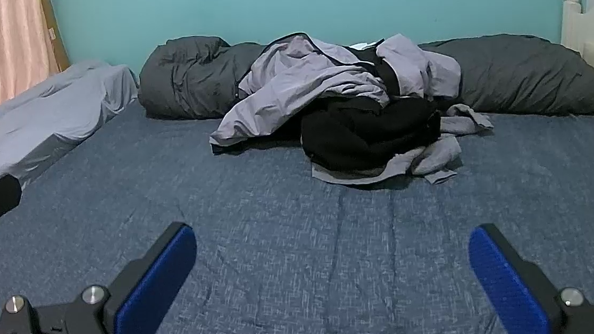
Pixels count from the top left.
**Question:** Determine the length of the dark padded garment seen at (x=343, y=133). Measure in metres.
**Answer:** 0.342 m

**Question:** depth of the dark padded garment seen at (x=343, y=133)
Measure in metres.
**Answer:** 0.737 m

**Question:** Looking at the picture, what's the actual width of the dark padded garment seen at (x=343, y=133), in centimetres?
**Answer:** 16.3 cm

